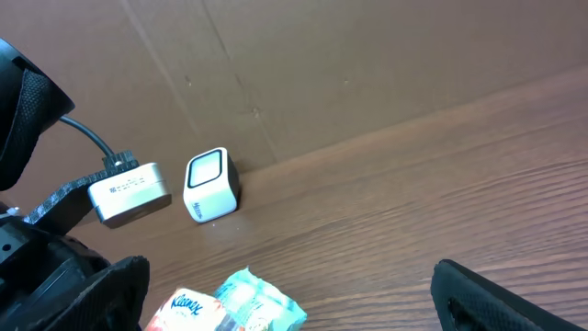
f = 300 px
1. From the camera, how far is point x=561, y=100 (m)?
0.445
2. Between point x=366, y=249 and point x=141, y=36, which is nearer the lens?
point x=366, y=249
3. how far apart point x=491, y=264 and point x=537, y=235
Give it in m.
0.053
4. Which is closer to where the photo was taken from, point x=491, y=264 or point x=56, y=139?
point x=491, y=264
5. Please compare point x=537, y=235 and point x=573, y=292 and say which is nearer to the camera.
point x=573, y=292
6. How far off is point x=366, y=249 from point x=141, y=36 (m)?
0.555
